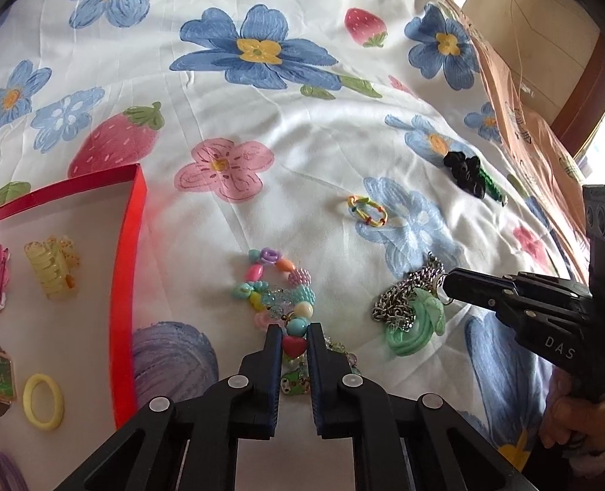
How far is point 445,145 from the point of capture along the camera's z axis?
0.332 metres

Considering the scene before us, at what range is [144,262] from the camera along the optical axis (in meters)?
0.141

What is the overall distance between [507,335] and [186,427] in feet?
0.764

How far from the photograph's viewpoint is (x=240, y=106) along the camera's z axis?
245mm

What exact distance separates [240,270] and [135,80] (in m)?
0.319

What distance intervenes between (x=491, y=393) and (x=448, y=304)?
0.077m

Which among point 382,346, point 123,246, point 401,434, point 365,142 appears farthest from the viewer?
point 365,142

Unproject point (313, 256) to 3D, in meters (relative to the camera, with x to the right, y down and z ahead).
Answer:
(0.007, 0.007, 0.168)

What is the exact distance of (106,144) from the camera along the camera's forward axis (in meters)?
0.192

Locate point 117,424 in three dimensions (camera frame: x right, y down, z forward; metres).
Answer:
(-0.076, 0.072, 0.066)

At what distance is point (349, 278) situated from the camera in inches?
6.49

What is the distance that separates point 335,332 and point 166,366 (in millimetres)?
94

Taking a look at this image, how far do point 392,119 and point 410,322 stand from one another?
1.005 ft

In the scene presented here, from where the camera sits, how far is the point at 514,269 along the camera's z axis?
20.2 cm

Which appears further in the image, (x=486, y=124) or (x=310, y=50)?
(x=486, y=124)

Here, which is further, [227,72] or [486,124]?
[486,124]

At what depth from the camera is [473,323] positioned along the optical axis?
157 mm

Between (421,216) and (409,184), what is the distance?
4.2 cm

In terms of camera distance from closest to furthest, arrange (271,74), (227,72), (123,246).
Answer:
1. (123,246)
2. (227,72)
3. (271,74)

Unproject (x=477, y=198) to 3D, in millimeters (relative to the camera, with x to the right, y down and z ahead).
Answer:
(216, -63, 265)

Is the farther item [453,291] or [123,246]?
[453,291]

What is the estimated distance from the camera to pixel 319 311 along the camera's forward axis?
0.482ft

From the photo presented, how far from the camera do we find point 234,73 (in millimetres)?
303
